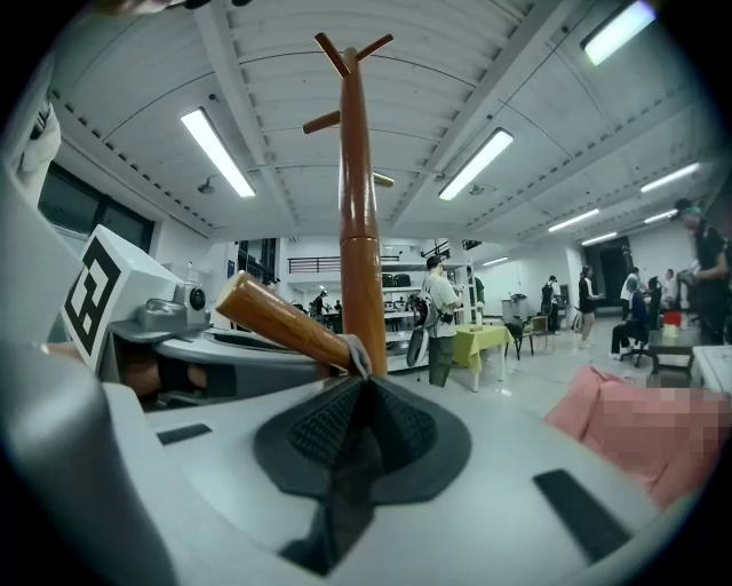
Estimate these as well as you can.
1. What distance is the spot at (347, 251) from the camera at?
(a) 0.3 ft
(b) 0.6 ft
(c) 0.4 ft
(d) 0.8 ft
c
2. Would you say the peg at (281, 318) is behind the coat rack pole at (361, 229), depth-wise, from the camera's view?
(a) No
(b) Yes
a
3. Next, the distance between the spot at (464, 318) and the peg at (281, 318).
(a) 6.9 ft
(b) 4.0 ft
(c) 11.9 ft
c
4. From the camera's point of view, is the spot at (464, 318) more than 20 ft away?
(a) No
(b) Yes
a
5. The spot at (451, 222) is how far from the camera?
(a) 16.4 ft
(b) 10.8 ft
b
